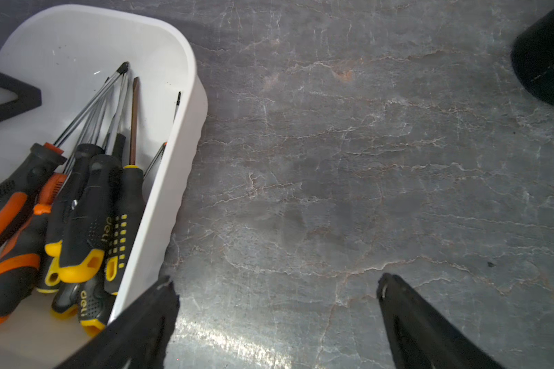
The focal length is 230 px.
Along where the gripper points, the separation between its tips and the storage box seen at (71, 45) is 6.4 inches.
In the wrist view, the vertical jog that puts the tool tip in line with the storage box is 3.2 inches up.
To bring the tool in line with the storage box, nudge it left.
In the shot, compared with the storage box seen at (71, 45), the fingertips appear lower.
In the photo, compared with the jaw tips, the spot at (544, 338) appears lower.
